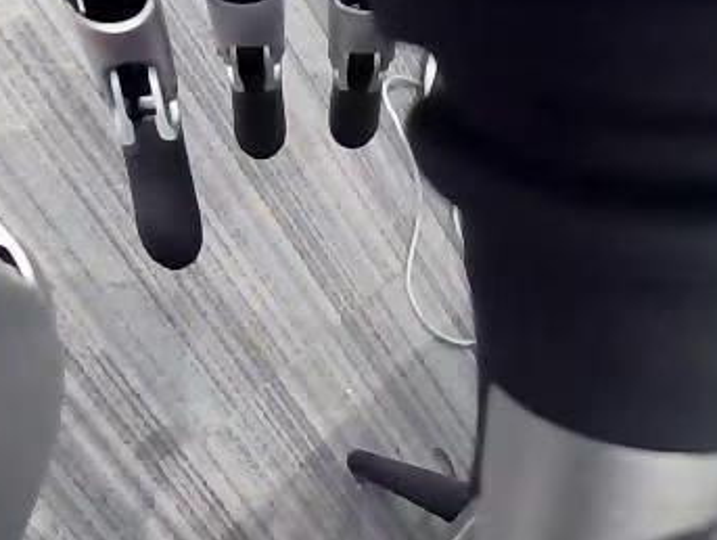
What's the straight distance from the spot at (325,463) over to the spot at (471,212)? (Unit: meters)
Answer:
Straight line: 0.635 m.
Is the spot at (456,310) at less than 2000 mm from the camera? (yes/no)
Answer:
Yes.
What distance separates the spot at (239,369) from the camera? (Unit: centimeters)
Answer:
The spot at (239,369) sits about 62.8 cm away.
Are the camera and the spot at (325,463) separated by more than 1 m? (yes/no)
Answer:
No.
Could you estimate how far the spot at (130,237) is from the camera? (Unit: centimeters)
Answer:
Roughly 57.9 cm.
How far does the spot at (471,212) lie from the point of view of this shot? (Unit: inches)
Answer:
Depth: 2.6 in.
